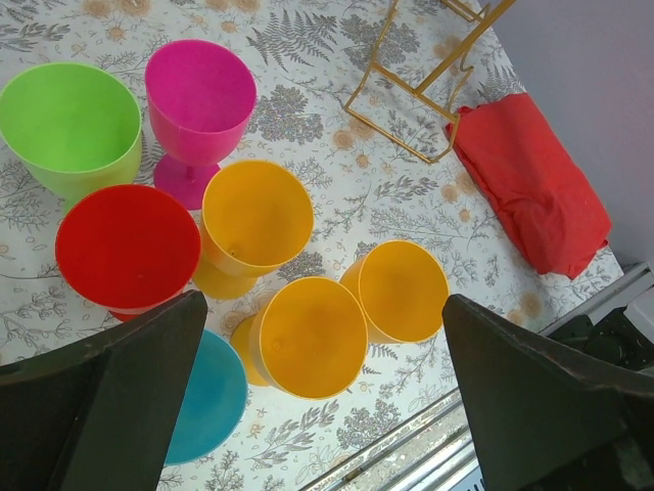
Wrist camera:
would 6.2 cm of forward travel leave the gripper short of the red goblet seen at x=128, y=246 yes
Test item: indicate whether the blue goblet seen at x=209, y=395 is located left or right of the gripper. left
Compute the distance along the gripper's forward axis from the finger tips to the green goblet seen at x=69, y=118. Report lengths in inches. around 7.6 in
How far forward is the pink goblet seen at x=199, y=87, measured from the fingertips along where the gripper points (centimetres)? around 25.2 cm
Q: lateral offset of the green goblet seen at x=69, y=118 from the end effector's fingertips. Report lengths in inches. 7.8 in left
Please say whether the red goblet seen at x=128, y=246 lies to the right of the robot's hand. no
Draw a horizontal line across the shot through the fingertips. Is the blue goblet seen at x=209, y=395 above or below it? below
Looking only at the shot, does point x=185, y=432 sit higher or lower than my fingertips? lower
